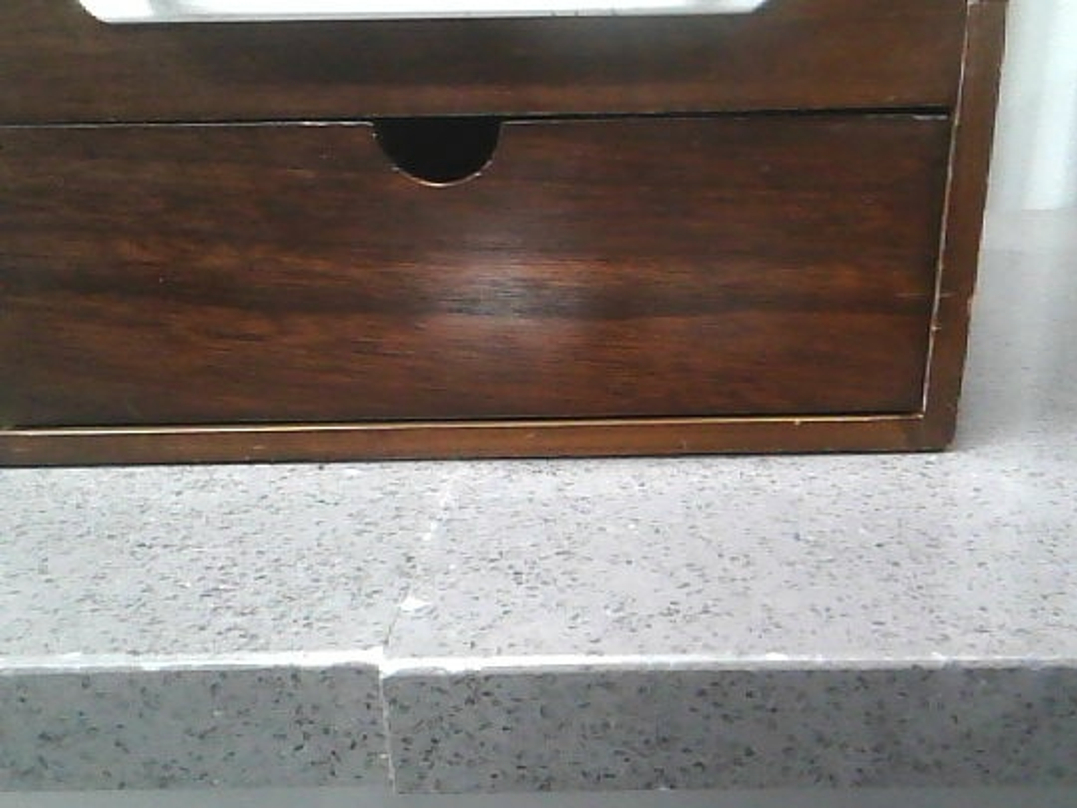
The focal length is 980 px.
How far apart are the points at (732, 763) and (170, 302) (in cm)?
23.5
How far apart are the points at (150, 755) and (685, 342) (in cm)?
20.1
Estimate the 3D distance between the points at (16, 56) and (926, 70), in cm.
27.7
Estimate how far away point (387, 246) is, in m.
0.32
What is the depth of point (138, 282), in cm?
32.2
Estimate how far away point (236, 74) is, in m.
0.30
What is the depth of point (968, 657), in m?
0.24
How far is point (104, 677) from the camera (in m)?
0.24
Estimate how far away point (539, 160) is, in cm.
31.0
